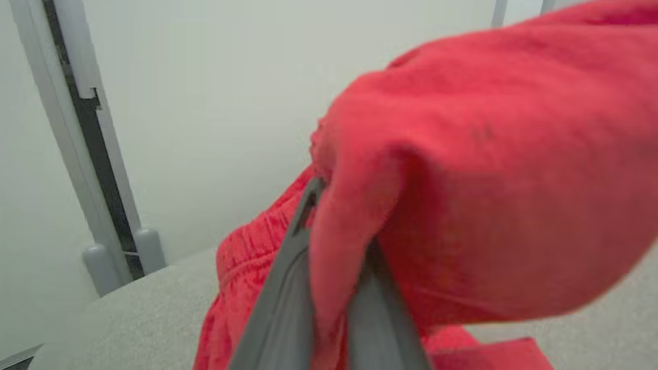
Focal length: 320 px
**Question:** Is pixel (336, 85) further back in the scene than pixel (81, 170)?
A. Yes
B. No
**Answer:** A. Yes

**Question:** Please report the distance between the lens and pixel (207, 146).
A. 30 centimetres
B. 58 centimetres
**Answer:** B. 58 centimetres

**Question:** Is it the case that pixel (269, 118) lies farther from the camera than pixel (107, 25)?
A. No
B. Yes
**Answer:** B. Yes

